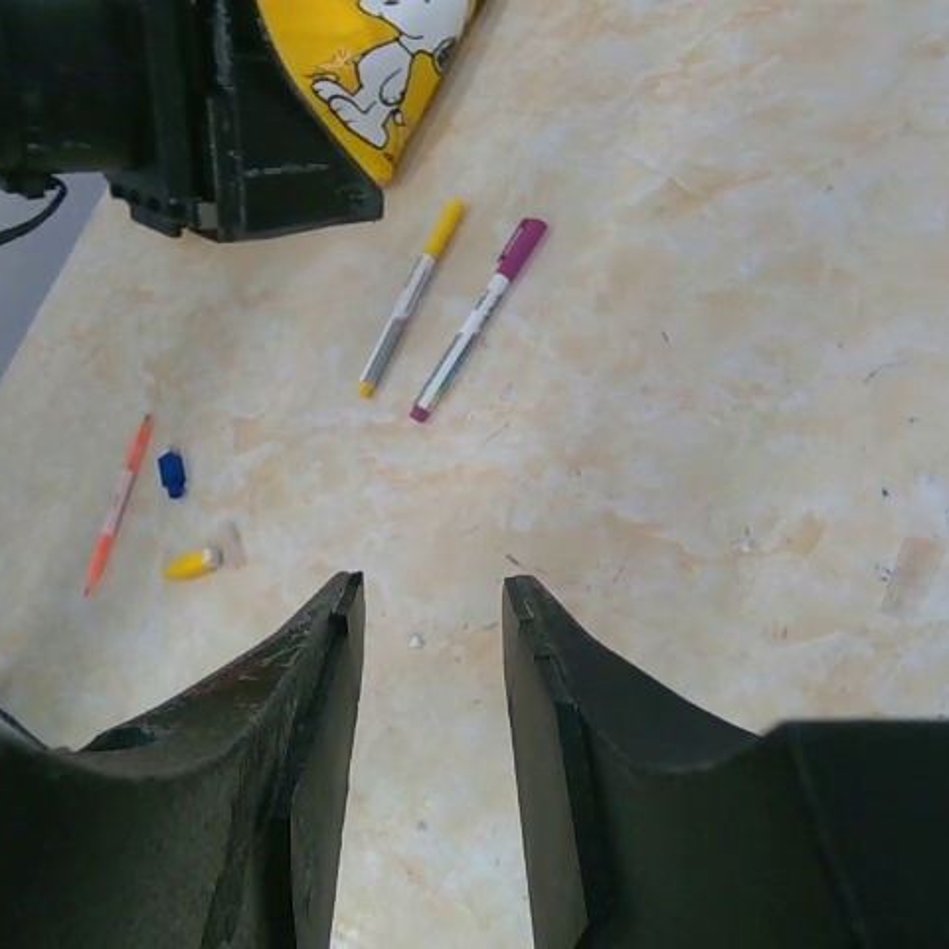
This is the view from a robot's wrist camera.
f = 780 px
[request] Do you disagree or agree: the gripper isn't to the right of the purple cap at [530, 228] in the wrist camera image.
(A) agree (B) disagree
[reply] (A) agree
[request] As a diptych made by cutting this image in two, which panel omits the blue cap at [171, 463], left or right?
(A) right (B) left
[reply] (A) right
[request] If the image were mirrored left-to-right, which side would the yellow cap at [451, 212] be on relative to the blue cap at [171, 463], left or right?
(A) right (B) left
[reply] (B) left
